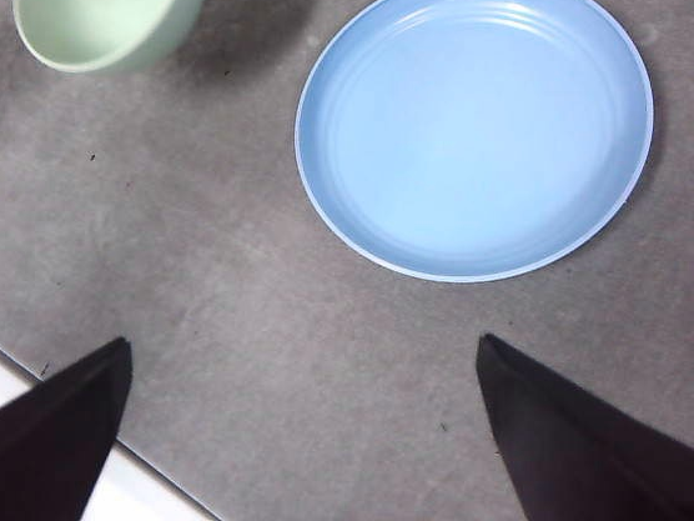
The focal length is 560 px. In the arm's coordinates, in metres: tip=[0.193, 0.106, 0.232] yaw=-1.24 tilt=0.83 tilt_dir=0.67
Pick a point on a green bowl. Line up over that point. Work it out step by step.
Green bowl: at (110, 5)
Spot straight below the gripper: (433, 416)
Offset right in the image ≈ -0.191 m
Offset up in the image ≈ 0.268 m
Image right, in the arm's axes = (cos(yaw), sin(yaw)) = (cos(-1.24), sin(-1.24)) = (0.325, -0.946)
Image up, in the arm's axes = (-sin(yaw), cos(yaw)) = (0.946, 0.325)
Move = offset right · image right + offset up · image up = -0.191 · (0.325, -0.946) + 0.268 · (0.946, 0.325) = (0.191, 0.268) m
New position = tip + move = (0.193, 0.106) + (0.191, 0.268) = (0.384, 0.374) m
Distance to move = √(0.191² + 0.268²) = 0.329 m
Already lined up (within 0.02 m)? 0.329 ≥ 0.02, so no
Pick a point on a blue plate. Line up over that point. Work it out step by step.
Blue plate: at (473, 133)
Spot straight below the gripper: (433, 416)
Offset right in the image ≈ 0.038 m
Offset up in the image ≈ 0.163 m
Image right, in the arm's axes = (cos(yaw), sin(yaw)) = (cos(-1.24), sin(-1.24)) = (0.325, -0.946)
Image up, in the arm's axes = (-sin(yaw), cos(yaw)) = (0.946, 0.325)
Move = offset right · image right + offset up · image up = 0.038 · (0.325, -0.946) + 0.163 · (0.946, 0.325) = (0.167, 0.017) m
New position = tip + move = (0.193, 0.106) + (0.167, 0.017) = (0.360, 0.123) m
Distance to move = √(0.167² + 0.017²) = 0.168 m
Already lined up (within 0.02 m)? 0.168 ≥ 0.02, so no
